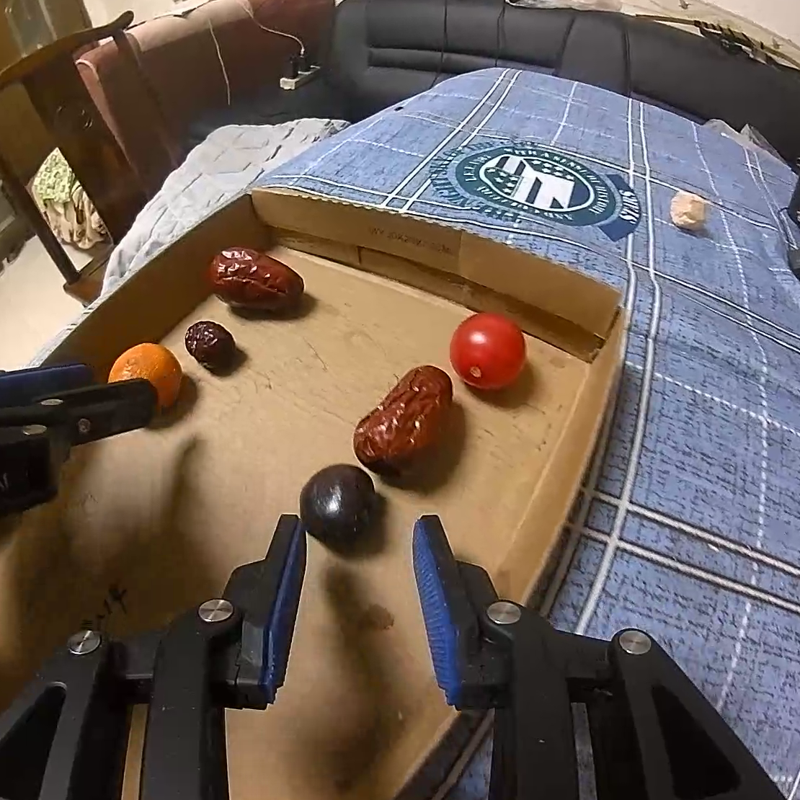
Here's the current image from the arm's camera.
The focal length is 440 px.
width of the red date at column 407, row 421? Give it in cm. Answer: 2.2
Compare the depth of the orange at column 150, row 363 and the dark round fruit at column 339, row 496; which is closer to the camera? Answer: dark round fruit
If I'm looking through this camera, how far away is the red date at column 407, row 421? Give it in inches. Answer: 5.4
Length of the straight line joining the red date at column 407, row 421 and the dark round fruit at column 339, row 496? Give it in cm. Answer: 3.1
